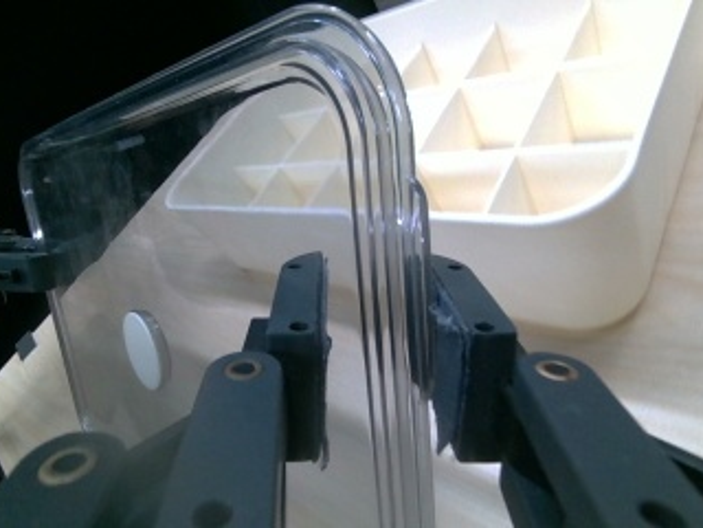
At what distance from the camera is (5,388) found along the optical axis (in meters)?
0.464

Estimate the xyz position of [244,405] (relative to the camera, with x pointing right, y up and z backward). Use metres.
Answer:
(-0.014, -0.018, -0.060)

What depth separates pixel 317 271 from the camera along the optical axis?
9.9 cm

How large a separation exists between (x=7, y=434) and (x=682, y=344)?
0.500 metres

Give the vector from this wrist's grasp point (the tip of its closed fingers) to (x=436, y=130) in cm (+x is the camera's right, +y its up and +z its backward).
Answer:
(4.4, 8.1, -15.9)

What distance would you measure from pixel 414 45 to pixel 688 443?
29.7cm

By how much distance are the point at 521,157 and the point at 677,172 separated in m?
0.069

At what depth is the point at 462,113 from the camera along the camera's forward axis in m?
0.287

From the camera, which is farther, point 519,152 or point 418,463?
point 519,152

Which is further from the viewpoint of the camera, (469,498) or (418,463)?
(469,498)

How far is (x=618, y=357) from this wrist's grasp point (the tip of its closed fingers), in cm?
13.2

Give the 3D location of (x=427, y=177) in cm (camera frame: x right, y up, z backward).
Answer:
(4.1, 4.7, -26.2)

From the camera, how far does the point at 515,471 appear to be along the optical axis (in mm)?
71

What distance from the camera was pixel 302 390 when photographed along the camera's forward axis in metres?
0.075

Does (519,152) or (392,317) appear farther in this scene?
(519,152)

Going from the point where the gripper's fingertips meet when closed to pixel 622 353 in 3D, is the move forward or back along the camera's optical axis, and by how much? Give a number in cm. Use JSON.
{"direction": "forward", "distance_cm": 8.0}

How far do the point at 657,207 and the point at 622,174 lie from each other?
5.7 cm

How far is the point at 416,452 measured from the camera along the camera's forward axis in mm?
95

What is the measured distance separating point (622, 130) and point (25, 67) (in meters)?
1.260

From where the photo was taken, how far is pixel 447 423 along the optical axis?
84 millimetres

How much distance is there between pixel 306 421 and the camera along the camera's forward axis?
0.076 m

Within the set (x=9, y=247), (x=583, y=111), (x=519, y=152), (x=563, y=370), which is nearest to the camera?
(x=563, y=370)

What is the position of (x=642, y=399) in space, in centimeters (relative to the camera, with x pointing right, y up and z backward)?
(10.6, -4.9, -17.9)

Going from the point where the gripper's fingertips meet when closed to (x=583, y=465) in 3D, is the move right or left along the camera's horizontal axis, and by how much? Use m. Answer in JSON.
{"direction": "right", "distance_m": 0.022}

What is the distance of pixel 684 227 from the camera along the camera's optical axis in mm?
214

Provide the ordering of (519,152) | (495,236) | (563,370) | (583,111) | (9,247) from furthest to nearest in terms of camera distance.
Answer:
(9,247) → (583,111) → (519,152) → (495,236) → (563,370)

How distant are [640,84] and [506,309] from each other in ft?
0.436
